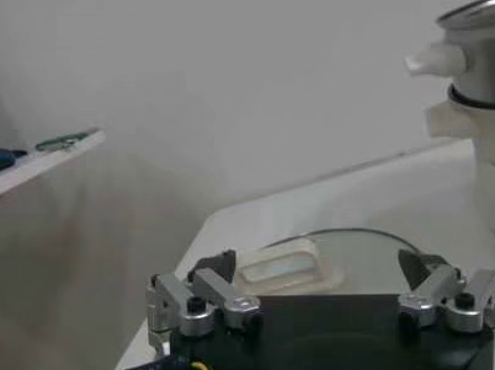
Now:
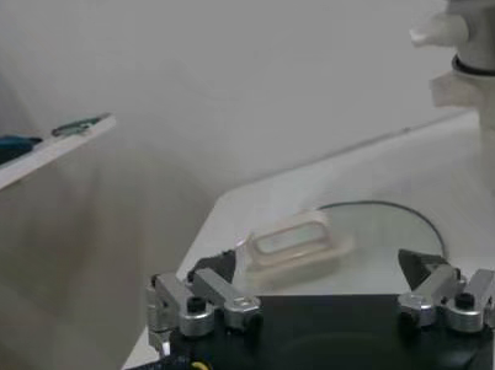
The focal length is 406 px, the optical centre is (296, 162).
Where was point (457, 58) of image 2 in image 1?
[453, 88]
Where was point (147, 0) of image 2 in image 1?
[141, 16]
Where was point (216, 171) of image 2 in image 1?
[205, 190]
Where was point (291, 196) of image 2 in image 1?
[281, 219]
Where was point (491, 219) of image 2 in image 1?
[486, 254]
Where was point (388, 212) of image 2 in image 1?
[379, 241]
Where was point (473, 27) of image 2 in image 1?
[470, 58]
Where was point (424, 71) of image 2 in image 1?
[419, 96]
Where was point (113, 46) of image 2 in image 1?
[106, 60]
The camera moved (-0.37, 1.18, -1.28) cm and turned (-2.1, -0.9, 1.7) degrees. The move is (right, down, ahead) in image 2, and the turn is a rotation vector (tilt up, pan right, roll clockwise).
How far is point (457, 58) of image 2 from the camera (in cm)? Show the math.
In image 1: (453, 88)
Lens distortion: small
Without the rotation = (453, 88) rotated by (2.1, 0.9, -1.7) degrees = (459, 67)
Disparity in y = 67 − 58 = 9 px, too small to triangulate
Depth ≈ 40.7 cm
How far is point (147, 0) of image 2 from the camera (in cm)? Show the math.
In image 1: (141, 16)
Lens distortion: small
Without the rotation = (141, 16) rotated by (2.1, 0.9, -1.7) degrees = (142, 5)
Disparity in x = 142 − 147 = -5 px, too small to triangulate
Depth ≈ 69.5 cm
